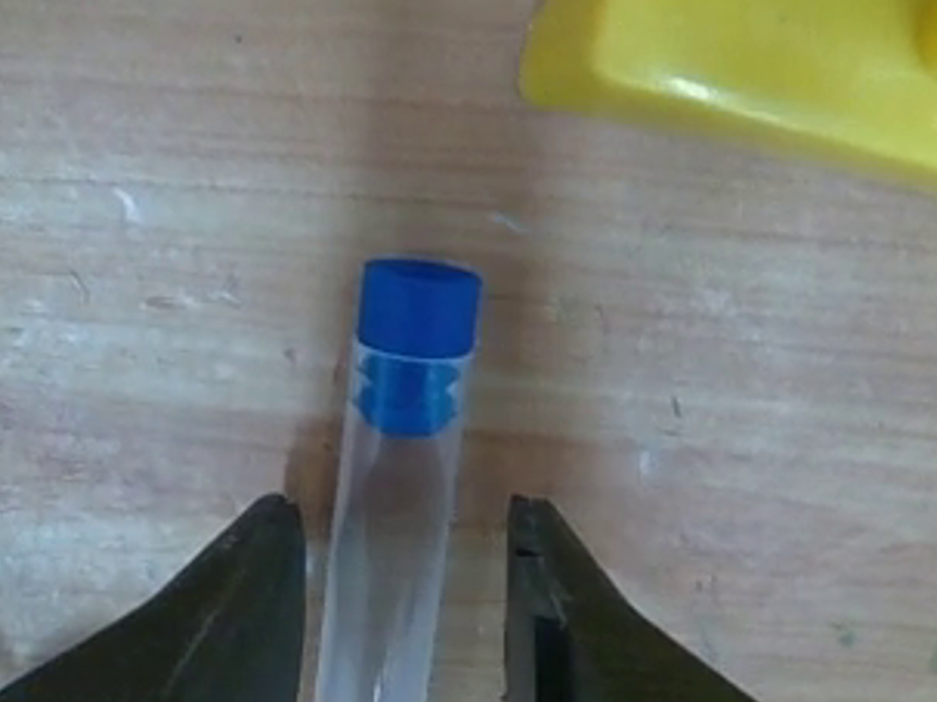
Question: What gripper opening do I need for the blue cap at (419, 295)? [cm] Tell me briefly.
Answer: 1.3 centimeters wide.

